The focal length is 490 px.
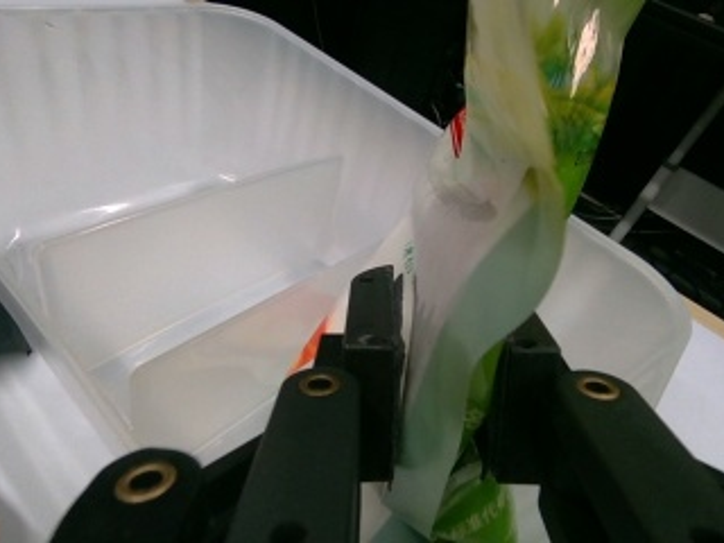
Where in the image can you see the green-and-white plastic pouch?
[489, 227]

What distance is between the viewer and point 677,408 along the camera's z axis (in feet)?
0.809

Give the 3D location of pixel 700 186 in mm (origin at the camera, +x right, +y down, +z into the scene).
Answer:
(937, -235, 1319)

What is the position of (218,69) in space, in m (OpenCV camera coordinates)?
(-0.070, -0.098, 0.241)

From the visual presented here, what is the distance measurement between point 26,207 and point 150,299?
0.260ft

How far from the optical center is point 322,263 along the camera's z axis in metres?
0.257

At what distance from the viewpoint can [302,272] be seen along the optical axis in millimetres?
249

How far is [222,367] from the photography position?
0.476 ft

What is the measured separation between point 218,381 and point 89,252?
2.23 inches

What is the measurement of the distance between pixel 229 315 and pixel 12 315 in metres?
0.079

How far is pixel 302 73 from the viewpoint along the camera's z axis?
0.230 meters

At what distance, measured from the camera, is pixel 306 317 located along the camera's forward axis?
6.54 inches

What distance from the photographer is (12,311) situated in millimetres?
185

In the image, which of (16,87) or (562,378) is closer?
(562,378)

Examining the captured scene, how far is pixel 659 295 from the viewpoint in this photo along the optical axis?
150mm

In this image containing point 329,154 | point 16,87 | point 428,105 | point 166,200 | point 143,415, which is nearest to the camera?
point 143,415

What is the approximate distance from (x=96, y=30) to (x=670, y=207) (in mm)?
1557

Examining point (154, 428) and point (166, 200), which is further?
point (166, 200)
